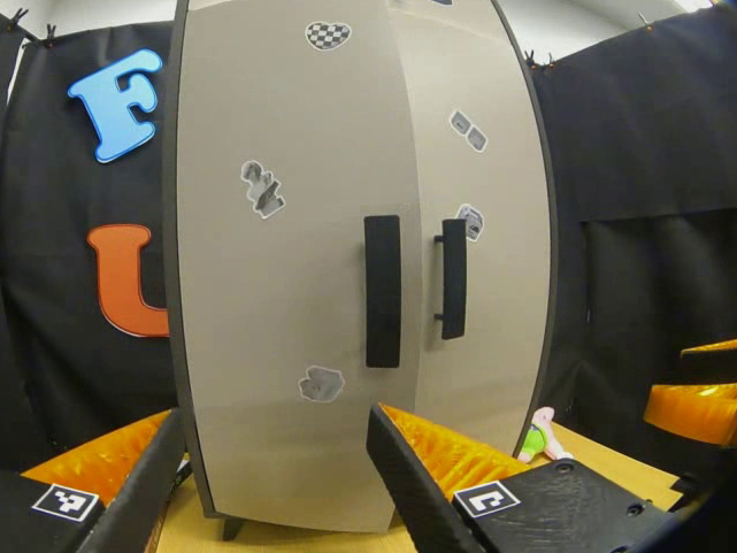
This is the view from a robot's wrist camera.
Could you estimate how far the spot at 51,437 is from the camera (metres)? 0.705
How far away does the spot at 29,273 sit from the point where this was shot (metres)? 0.662
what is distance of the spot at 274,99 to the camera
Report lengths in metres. 0.303
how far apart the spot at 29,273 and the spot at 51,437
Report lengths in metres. 0.597
